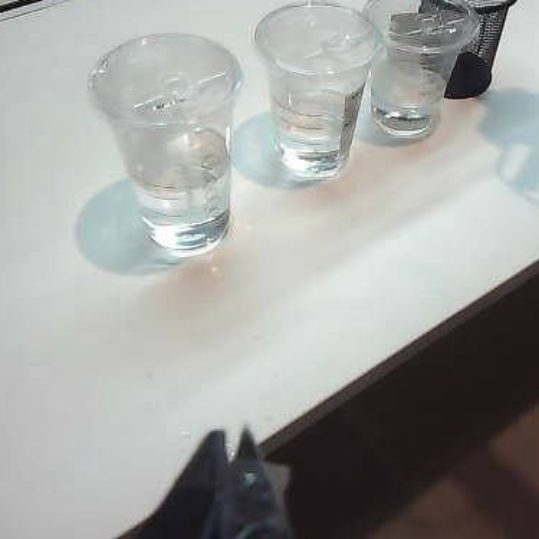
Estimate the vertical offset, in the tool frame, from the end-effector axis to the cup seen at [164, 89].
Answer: Down 5.9 cm.
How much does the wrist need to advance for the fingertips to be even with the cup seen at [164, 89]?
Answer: 32.1 cm.
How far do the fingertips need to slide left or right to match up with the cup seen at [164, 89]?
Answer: Left 7.4 cm.
